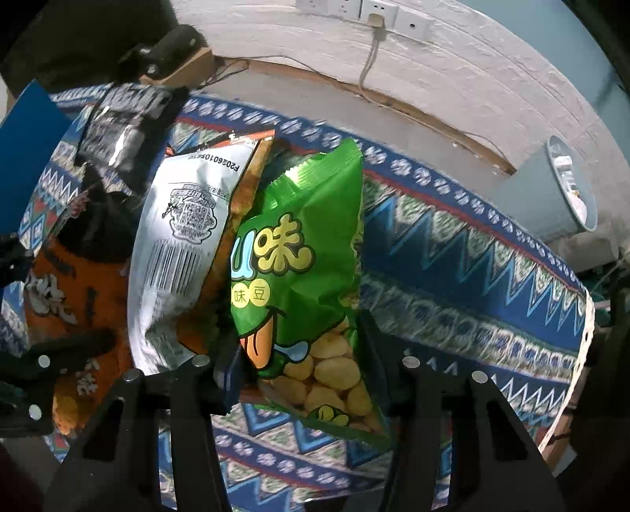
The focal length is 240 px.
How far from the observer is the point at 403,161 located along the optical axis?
128mm

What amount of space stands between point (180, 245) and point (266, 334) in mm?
48

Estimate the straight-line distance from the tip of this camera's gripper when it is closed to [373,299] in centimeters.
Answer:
3.9

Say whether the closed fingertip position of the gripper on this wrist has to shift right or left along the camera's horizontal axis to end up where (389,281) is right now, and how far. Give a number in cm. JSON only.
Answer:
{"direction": "right", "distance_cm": 4.6}

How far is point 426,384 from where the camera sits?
6.1 centimetres

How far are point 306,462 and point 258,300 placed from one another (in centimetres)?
12.5

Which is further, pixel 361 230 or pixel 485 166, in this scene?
pixel 485 166

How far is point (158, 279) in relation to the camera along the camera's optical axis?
84 mm

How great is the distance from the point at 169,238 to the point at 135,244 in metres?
0.02

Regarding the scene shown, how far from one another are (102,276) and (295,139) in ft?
0.42

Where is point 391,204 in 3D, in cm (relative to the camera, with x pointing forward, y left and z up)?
(12.9, -4.9, 2.8)

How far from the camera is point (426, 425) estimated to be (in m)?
0.05

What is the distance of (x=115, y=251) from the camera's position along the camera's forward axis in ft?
0.29

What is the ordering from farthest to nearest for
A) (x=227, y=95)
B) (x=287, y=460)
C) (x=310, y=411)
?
1. (x=227, y=95)
2. (x=287, y=460)
3. (x=310, y=411)

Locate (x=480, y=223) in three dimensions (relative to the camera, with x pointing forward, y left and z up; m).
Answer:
(0.119, -0.107, 0.019)

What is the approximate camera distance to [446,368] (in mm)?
122

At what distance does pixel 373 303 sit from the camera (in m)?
0.13

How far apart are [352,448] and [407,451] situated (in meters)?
0.11

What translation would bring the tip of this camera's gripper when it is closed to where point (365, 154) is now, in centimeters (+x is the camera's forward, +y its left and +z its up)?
(0.1, -3.4, 9.5)

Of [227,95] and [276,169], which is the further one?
[227,95]

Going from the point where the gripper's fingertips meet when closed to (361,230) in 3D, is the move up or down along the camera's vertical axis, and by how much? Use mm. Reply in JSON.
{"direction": "up", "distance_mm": 46}

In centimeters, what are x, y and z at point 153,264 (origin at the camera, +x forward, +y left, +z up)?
(8.5, 6.1, -0.4)

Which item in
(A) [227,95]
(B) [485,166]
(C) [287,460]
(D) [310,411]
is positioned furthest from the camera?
(A) [227,95]

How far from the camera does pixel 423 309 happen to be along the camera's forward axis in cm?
12.7

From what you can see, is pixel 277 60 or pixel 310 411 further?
pixel 277 60

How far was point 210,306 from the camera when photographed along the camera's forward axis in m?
0.10

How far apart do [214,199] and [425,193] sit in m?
0.11
